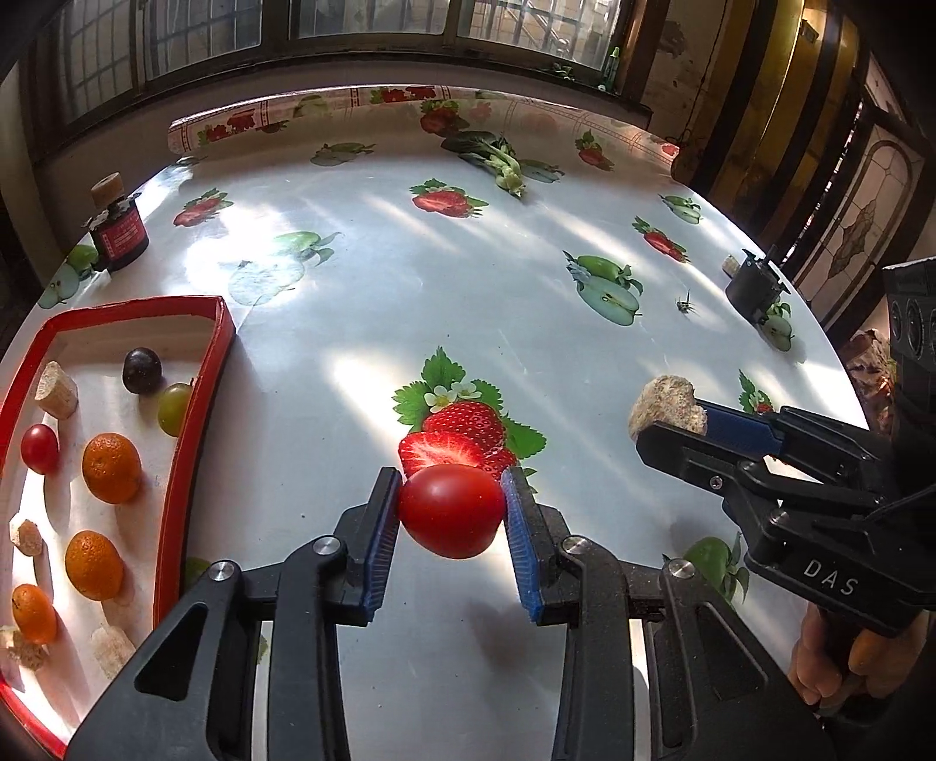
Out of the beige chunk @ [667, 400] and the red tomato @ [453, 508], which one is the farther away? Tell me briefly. Probably the beige chunk.
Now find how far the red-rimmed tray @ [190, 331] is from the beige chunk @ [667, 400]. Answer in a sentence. That's roughly 26.7 centimetres.
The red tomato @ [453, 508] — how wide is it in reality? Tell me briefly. Roughly 3.3 centimetres.
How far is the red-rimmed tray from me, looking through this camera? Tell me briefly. Roughly 18.7 centimetres.
